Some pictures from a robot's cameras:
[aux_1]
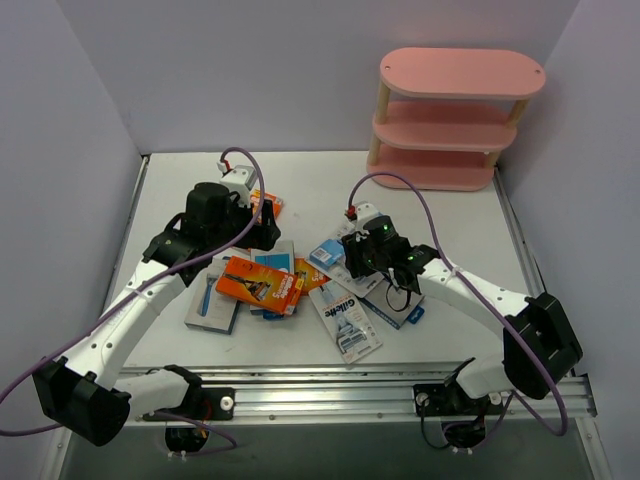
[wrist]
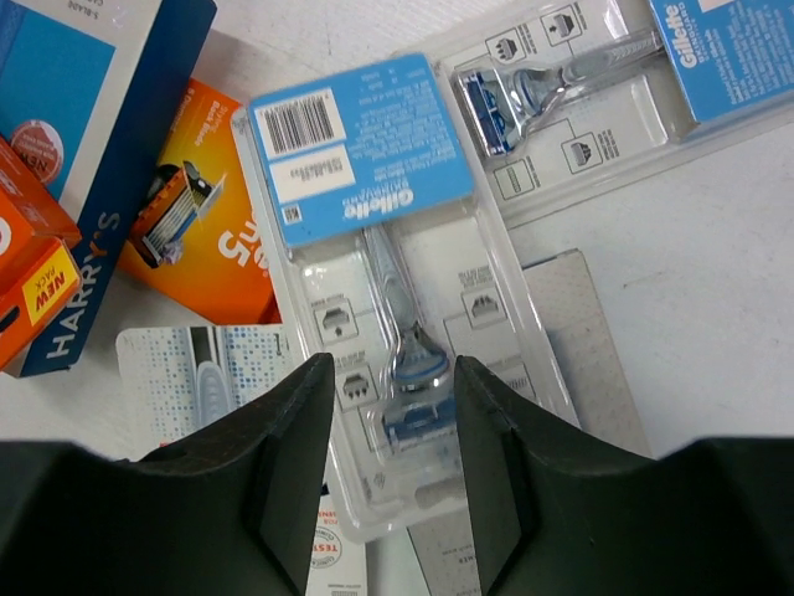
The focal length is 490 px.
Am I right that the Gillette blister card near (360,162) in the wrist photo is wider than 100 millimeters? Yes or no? no
